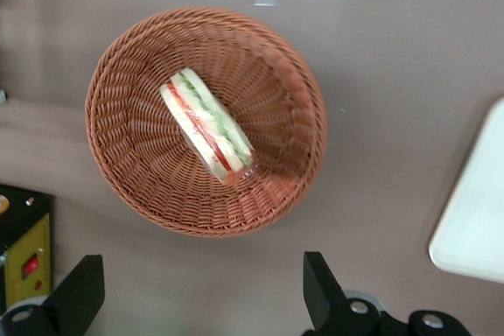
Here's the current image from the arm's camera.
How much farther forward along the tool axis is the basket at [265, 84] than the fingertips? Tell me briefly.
28.0 cm ahead.

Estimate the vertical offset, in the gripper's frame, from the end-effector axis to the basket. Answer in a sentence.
Moving 6.9 cm up aligns it.

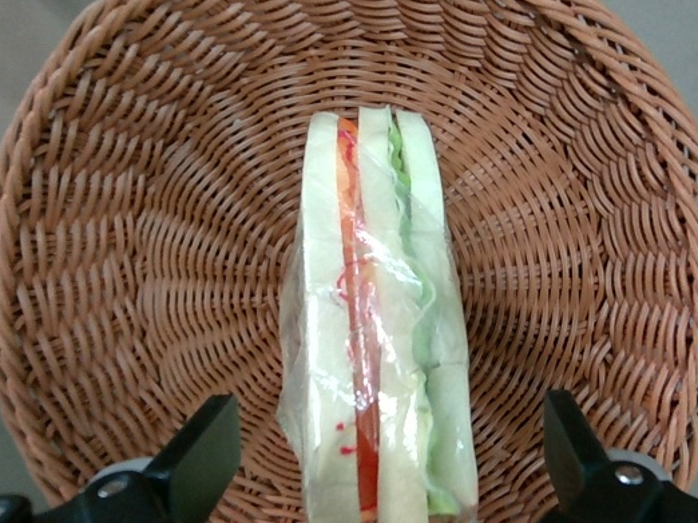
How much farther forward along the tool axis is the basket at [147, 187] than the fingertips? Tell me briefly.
9.5 cm ahead.

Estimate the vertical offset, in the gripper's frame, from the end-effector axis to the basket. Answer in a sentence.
Moving 4.8 cm up aligns it.

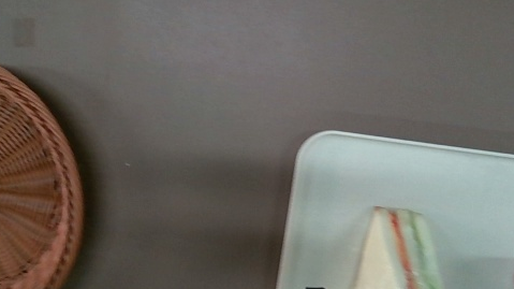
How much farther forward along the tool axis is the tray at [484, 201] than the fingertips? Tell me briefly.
23.3 cm ahead.

